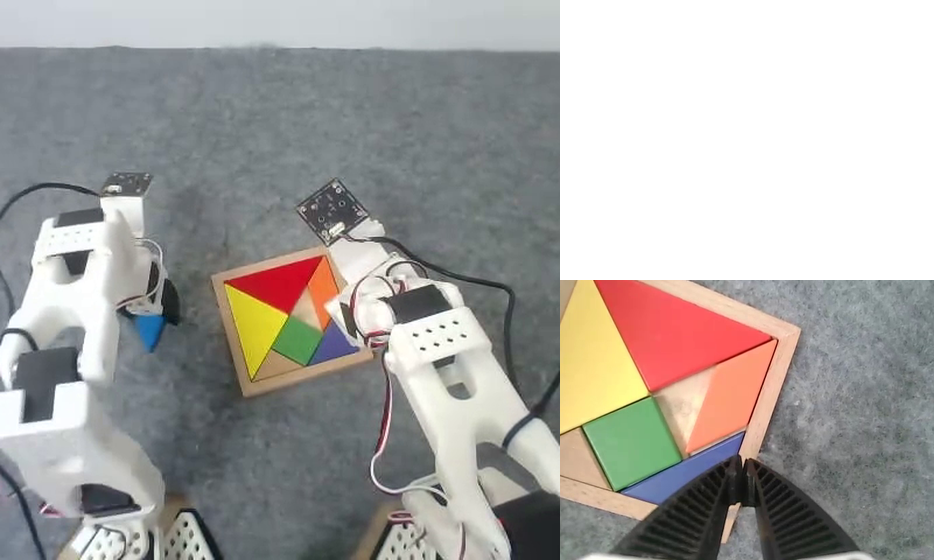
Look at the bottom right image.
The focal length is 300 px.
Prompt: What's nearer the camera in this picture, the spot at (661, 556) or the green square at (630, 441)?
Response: The spot at (661, 556)

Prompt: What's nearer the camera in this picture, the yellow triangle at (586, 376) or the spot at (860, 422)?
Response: The yellow triangle at (586, 376)

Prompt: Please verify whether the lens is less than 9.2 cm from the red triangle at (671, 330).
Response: No

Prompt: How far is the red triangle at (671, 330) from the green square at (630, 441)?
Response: Around 5.8 cm

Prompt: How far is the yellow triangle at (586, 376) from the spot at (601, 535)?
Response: Around 8.0 cm

